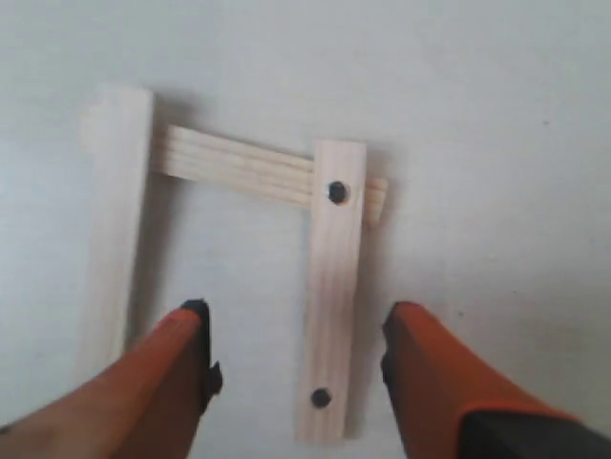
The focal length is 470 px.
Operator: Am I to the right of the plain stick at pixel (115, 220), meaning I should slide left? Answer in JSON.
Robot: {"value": true}
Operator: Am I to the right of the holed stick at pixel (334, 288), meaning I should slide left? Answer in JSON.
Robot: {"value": false}
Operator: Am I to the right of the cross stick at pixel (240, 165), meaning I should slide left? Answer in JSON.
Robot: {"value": true}
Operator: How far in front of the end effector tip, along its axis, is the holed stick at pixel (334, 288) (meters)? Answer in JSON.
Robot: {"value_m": 0.046}
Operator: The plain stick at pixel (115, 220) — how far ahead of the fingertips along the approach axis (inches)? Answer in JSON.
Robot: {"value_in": 2.1}
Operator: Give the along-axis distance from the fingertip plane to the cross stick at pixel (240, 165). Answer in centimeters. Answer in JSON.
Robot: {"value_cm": 6.5}
